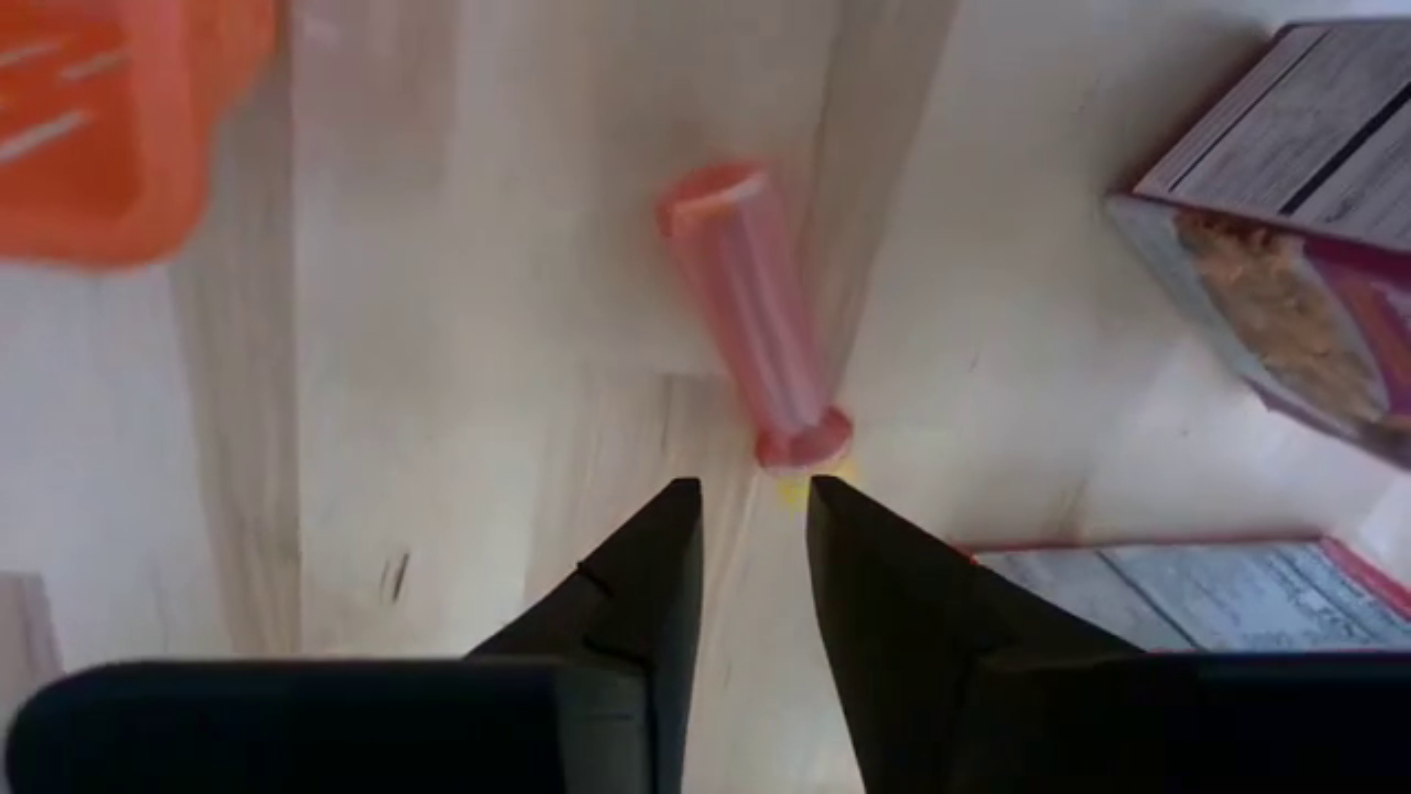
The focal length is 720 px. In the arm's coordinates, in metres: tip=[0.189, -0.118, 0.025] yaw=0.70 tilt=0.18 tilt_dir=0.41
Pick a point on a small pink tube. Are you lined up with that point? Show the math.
Small pink tube: pixel (755, 312)
Spot straight below the gripper: (721, 409)
Gap right in the picture ≈ 0.005 m
Gap up in the picture ≈ 0.022 m
Picture right, in the arm's axes = (cos(yaw), sin(yaw)) = (cos(0.70), sin(0.70)) = (0.765, 0.644)
Picture up, in the arm's axes = (-sin(yaw), cos(yaw)) = (-0.644, 0.765)
Move = gap right × picture right + gap up × picture up = 0.005 × (0.765, 0.644) + 0.022 × (-0.644, 0.765) = (-0.010, 0.020) m
New position = tip + move = (0.189, -0.118) + (-0.010, 0.020) = (0.179, -0.098) m
Length of the move = √((-0.010)² + 0.020²) = 0.022 m
Lined up (within 0.02 m)? 0.022 ≥ 0.02, so no
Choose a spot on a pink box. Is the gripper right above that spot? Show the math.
Pink box: pixel (1301, 221)
Spot straight below the gripper: (721, 409)
Gap right in the picture ≈ 0.079 m
Gap up in the picture ≈ 0.042 m
Picture right, in the arm's axes = (cos(yaw), sin(yaw)) = (cos(0.70), sin(0.70)) = (0.765, 0.644)
Picture up, in the arm's axes = (-sin(yaw), cos(yaw)) = (-0.644, 0.765)
Move = gap right × picture right + gap up × picture up = 0.079 × (0.765, 0.644) + 0.042 × (-0.644, 0.765) = (0.033, 0.083) m
New position = tip + move = (0.189, -0.118) + (0.033, 0.083) = (0.222, -0.035) m
Length of the move = √(0.033² + 0.083²) = 0.089 m
Lined up (within 0.02 m)? 0.089 ≥ 0.02, so no
